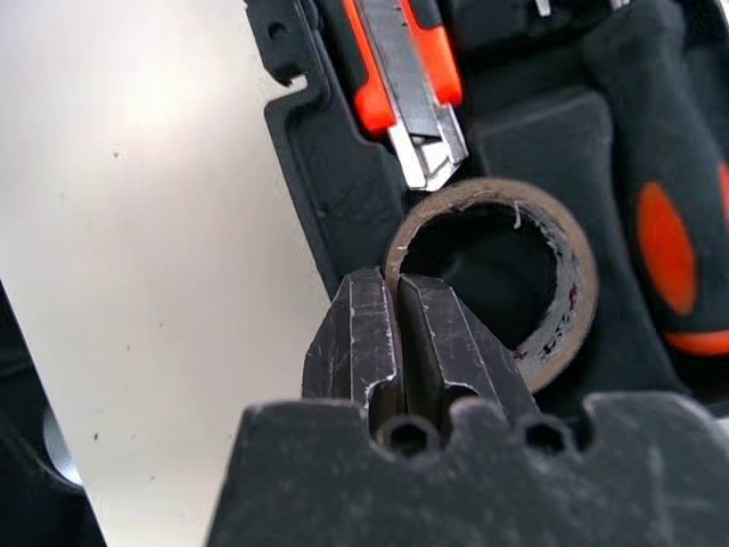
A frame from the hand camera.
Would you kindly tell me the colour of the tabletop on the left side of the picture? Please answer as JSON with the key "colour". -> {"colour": "white"}
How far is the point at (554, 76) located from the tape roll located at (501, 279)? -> 5.2 cm.
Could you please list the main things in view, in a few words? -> Utility knife, roll of tape, tool handle, black tool case, pale table, gripper
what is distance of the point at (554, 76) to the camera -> 11.0 cm.
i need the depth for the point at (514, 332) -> 11.0 cm.
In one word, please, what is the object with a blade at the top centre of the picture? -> Knife
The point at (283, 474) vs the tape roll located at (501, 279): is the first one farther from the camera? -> No.
